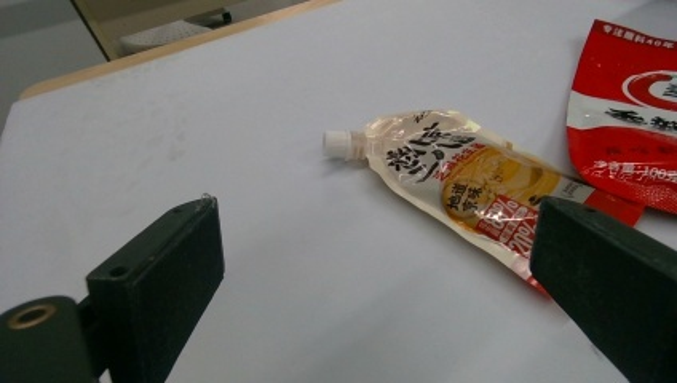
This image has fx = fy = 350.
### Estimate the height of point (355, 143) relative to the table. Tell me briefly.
It's 0.017 m up.

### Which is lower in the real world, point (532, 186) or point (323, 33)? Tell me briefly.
It's point (323, 33).

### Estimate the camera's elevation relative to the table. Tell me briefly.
The camera is at 0.160 m.

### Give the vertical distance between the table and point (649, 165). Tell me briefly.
Its height is 0.023 m.

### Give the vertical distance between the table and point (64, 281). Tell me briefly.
Its height is 0.000 m.

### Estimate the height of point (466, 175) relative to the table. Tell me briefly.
Its height is 0.016 m.

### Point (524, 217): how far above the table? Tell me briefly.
It's 0.019 m up.

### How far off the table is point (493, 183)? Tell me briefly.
It's 0.019 m up.

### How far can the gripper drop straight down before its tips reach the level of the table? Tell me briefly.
The tips are 0.072 m up.

